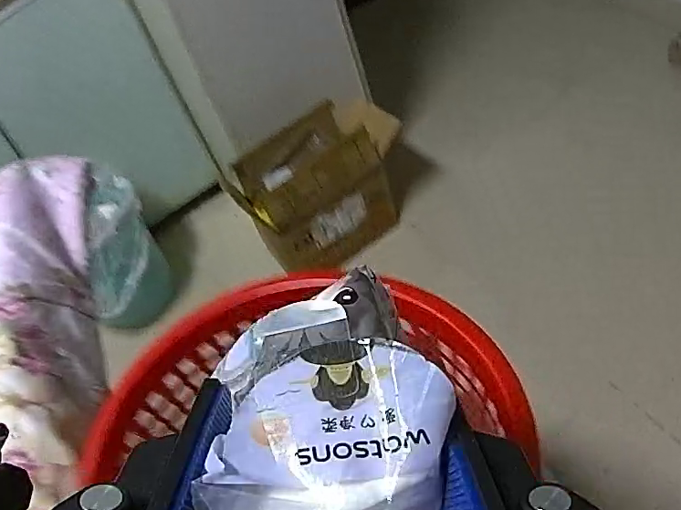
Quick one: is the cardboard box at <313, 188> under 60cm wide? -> Yes.
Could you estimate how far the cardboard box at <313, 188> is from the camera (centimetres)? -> 103.5
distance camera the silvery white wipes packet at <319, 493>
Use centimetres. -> 8.8
